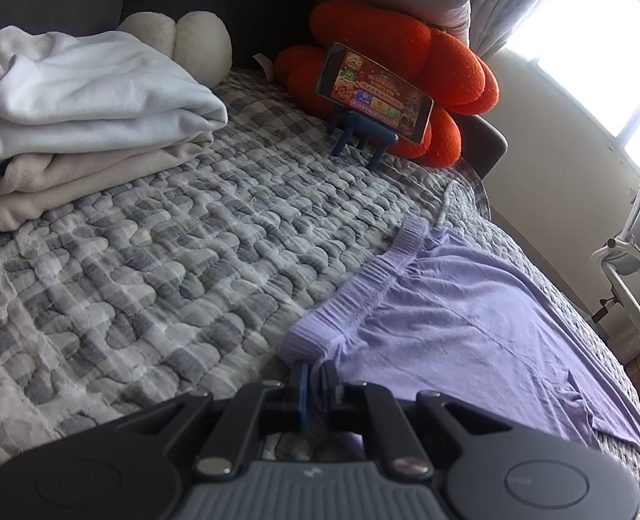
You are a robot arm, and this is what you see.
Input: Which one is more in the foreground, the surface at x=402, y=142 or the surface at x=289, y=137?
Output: surface at x=289, y=137
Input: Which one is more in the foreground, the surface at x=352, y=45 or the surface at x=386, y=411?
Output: surface at x=386, y=411
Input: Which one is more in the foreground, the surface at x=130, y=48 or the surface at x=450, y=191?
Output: surface at x=130, y=48
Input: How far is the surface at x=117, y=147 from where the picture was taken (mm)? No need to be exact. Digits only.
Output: 167
